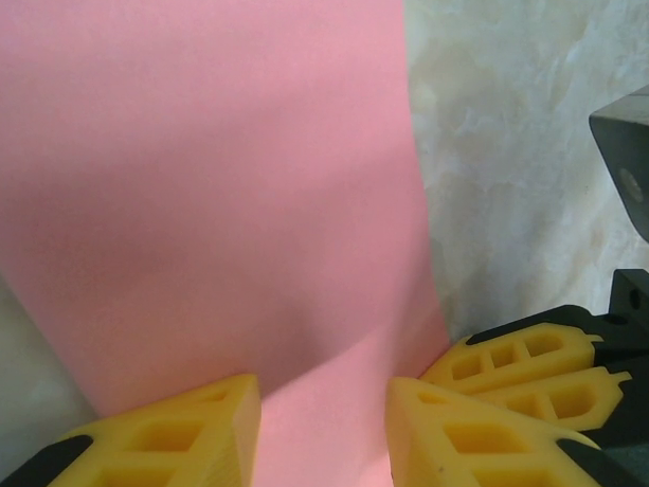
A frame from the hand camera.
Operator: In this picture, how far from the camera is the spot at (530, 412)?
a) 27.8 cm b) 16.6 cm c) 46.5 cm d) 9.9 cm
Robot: d
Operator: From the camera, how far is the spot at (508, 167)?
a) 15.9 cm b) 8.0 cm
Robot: a
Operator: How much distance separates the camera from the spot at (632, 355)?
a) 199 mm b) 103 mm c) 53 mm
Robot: b
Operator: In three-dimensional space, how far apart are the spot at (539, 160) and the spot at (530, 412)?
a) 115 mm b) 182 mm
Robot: a
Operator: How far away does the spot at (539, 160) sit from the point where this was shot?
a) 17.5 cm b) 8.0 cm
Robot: a
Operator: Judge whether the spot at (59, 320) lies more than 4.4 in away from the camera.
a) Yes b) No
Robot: b
